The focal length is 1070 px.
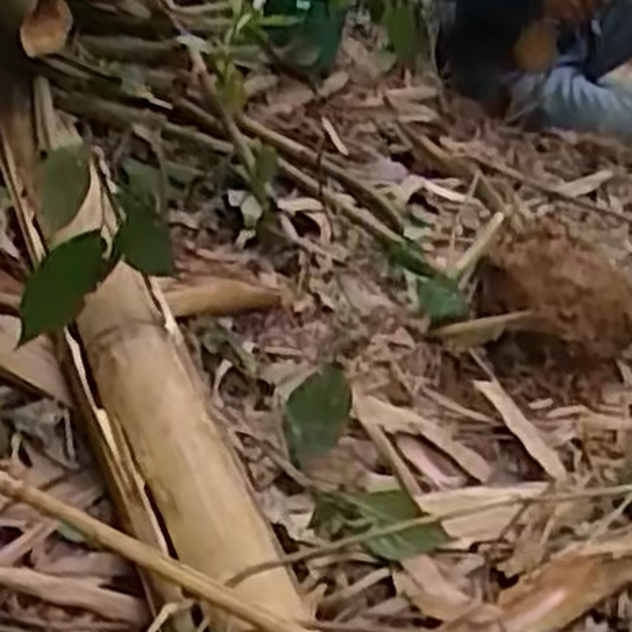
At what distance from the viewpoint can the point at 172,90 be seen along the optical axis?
133.9 centimetres

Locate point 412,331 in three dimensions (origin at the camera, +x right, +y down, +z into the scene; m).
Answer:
(0.093, 0.015, 1.040)

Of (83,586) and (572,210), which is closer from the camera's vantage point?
(83,586)

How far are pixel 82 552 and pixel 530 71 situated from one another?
138.0cm

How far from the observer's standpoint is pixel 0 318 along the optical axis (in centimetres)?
88.8

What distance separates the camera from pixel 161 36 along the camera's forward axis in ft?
4.34

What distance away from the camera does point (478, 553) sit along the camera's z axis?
0.81 m

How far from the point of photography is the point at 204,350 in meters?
0.92

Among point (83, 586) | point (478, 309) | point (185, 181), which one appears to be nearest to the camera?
point (83, 586)

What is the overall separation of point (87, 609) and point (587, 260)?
24.00 inches

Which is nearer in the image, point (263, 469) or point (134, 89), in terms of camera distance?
point (263, 469)

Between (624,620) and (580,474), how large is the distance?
141mm

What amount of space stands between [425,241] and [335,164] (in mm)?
190

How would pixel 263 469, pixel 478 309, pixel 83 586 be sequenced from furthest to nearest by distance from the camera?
pixel 478 309 > pixel 263 469 > pixel 83 586

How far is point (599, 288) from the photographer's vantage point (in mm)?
1023

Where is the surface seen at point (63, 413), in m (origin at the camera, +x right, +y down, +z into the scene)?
(-0.200, 0.077, 0.850)

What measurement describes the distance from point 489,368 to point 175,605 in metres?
0.48

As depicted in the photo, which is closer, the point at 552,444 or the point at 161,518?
the point at 161,518

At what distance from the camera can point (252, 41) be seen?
1461mm

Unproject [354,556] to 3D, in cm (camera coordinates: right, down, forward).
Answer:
(2.8, 17.3, 78.4)

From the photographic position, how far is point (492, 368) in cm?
102.3

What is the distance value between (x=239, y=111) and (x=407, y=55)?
29.98 inches

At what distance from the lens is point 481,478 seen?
880 millimetres
